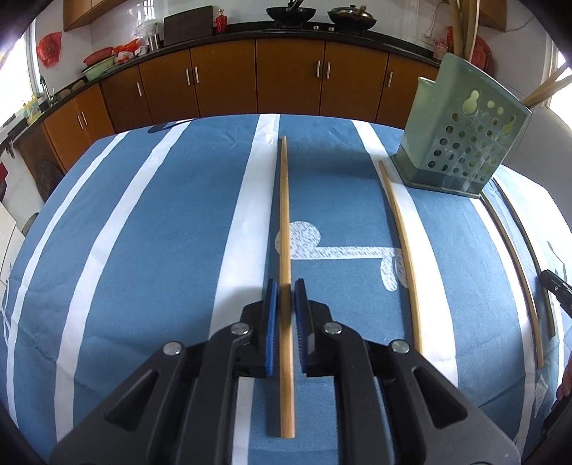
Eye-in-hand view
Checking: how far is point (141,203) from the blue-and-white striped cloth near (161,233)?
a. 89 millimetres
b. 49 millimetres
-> b
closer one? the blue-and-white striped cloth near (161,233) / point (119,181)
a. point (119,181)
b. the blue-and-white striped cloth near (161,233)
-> b
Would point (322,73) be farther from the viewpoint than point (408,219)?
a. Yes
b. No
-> a
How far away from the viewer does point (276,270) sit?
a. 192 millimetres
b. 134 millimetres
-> b
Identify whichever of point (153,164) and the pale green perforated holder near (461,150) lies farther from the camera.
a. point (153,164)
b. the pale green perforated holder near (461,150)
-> a
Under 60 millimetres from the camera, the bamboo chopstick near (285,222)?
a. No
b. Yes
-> a
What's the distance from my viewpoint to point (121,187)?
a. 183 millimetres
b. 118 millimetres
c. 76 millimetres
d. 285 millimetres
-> a
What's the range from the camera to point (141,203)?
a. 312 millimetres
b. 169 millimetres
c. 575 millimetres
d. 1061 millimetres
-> b
